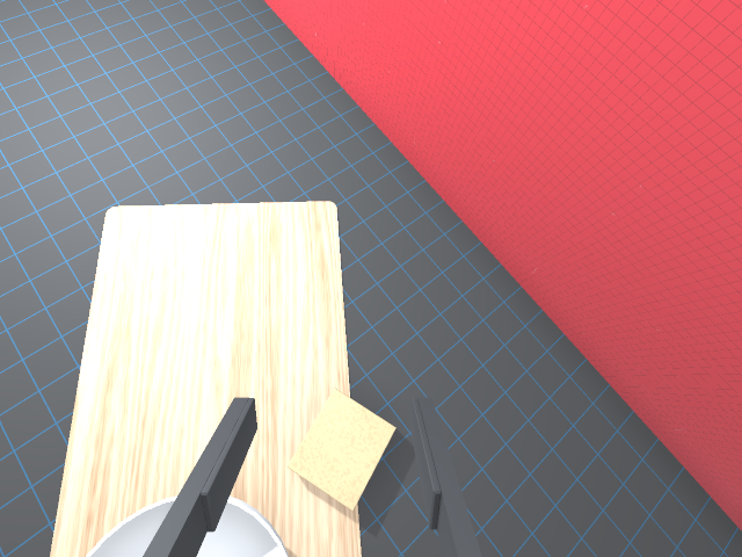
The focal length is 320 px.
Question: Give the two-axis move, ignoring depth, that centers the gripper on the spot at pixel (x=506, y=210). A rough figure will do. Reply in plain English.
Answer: 19 centimetres to the right and 5 centimetres up in the gripper's frame.

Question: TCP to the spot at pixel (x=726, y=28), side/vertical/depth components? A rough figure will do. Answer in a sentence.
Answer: Move the gripper 22 centimetres to the right, 18 centimetres up and 10 centimetres forward.

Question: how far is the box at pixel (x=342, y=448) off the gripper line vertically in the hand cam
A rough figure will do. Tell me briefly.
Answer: Shift 19 centimetres down to line up.

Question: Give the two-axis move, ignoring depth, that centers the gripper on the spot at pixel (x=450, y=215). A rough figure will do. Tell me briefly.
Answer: Roughly 15 centimetres to the right and 4 centimetres up.

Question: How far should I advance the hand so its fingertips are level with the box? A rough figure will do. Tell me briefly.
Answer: Roughly 17 centimetres ahead of the tips.

